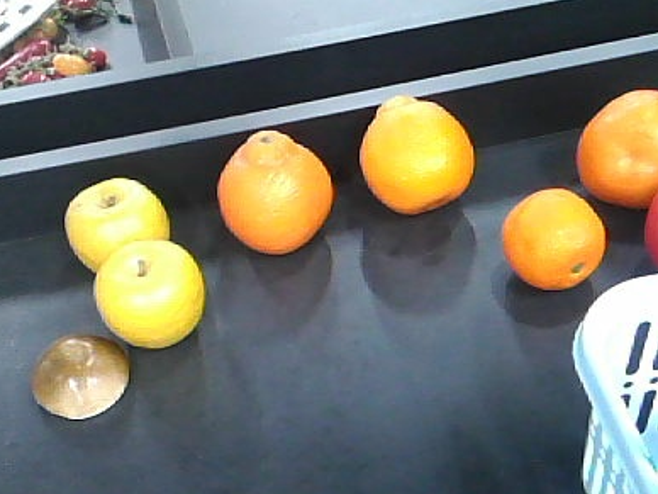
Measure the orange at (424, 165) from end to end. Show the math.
Physical span: about 9.5 cm
Opposite edges: (375, 116), (456, 198)
Span in pixels = sqrt((456 - 375)^2 + (198 - 116)^2) = 115 px
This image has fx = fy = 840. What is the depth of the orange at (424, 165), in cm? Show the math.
Distance = focal length * physical span / span in pixels = 840 * 9.5 / 115 = 69.4 cm
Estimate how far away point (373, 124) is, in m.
0.697
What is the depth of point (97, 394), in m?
0.624
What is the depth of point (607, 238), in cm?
69.9
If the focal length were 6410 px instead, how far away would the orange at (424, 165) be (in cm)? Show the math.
Distance = focal length * physical span / span in pixels = 6410 * 9.5 / 115 = 529.5 cm
